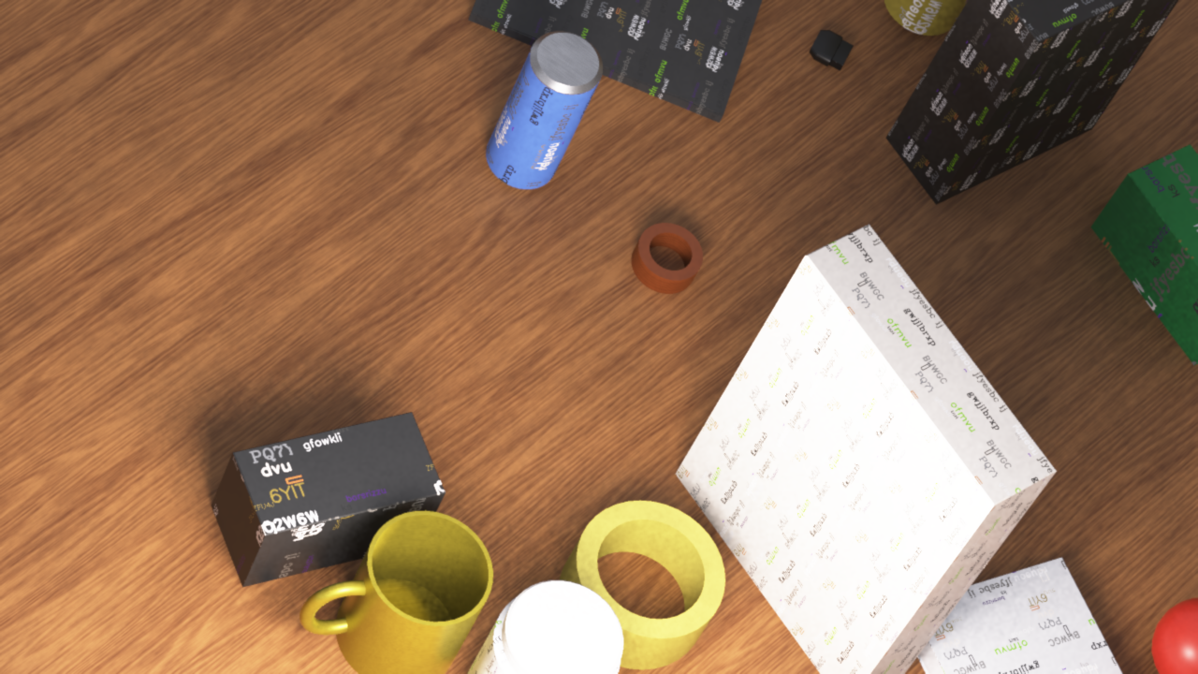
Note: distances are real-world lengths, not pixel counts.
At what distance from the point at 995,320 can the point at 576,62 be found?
388 mm

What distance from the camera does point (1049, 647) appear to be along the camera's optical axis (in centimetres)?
294.9

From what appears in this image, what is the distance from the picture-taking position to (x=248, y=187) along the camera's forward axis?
2.992 meters

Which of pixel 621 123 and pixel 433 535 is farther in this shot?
pixel 621 123

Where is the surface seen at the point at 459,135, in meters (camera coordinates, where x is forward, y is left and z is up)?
(3.065, 0.101, 0.146)

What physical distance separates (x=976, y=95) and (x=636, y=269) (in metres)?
0.276

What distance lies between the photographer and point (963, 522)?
2698mm

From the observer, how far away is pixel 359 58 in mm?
3075

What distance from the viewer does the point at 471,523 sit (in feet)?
9.521

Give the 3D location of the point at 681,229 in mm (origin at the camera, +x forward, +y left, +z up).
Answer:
(3052, -60, 77)

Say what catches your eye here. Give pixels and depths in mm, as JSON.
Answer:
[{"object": "box", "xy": [322, 496], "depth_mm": 2792}, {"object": "plug", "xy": [830, 49], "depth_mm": 3185}]

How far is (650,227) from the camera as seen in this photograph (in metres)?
3.045

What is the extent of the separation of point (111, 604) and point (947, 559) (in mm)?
552

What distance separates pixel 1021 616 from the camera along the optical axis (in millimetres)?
2956

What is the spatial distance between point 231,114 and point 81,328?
0.710 ft

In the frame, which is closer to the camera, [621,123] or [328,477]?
[328,477]

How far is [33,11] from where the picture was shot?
118.84 inches
